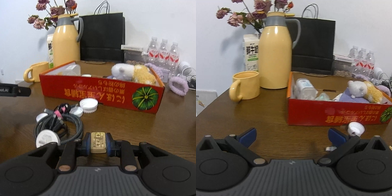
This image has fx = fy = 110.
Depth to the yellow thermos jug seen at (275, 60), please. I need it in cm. 39.9
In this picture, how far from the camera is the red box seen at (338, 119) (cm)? 24.6
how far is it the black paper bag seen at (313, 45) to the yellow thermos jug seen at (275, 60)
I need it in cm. 22.7
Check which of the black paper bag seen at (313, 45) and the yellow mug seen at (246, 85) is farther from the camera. black paper bag
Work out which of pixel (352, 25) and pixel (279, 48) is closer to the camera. pixel (279, 48)
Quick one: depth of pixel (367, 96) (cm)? 32.5
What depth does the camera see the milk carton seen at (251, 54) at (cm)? 47.4
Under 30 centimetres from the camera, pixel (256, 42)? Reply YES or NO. NO
